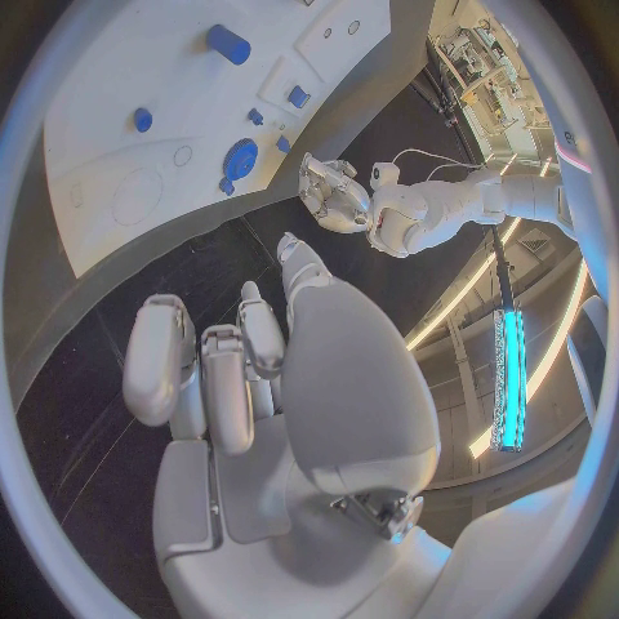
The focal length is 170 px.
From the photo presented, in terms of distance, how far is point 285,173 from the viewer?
0.415 m

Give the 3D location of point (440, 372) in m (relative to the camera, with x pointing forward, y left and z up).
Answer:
(2.071, -2.024, -0.741)

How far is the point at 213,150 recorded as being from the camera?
0.176 m

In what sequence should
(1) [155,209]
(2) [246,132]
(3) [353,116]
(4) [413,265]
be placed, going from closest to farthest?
(1) [155,209]
(2) [246,132]
(3) [353,116]
(4) [413,265]

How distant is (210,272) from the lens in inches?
31.03

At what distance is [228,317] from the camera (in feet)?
2.590

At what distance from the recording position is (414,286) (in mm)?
1081

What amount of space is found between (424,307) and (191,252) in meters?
1.524

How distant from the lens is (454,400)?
6.281 ft

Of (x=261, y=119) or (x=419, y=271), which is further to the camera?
(x=419, y=271)

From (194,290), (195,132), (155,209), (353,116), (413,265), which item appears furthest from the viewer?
(413,265)

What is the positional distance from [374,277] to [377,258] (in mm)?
103

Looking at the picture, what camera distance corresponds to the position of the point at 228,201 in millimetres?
310

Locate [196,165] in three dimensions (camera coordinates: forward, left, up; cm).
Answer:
(17.2, 13.9, 15.0)

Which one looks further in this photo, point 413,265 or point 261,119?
point 413,265

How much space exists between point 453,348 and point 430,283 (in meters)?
1.735

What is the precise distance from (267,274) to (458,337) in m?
2.698

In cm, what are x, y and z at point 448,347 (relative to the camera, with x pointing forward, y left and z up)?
(205.8, -214.2, -45.1)

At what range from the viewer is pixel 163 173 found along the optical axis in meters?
0.135

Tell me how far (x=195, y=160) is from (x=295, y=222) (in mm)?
859

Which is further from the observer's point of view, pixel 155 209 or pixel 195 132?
pixel 155 209

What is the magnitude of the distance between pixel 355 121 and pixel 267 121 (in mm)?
404

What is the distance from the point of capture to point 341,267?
1069mm
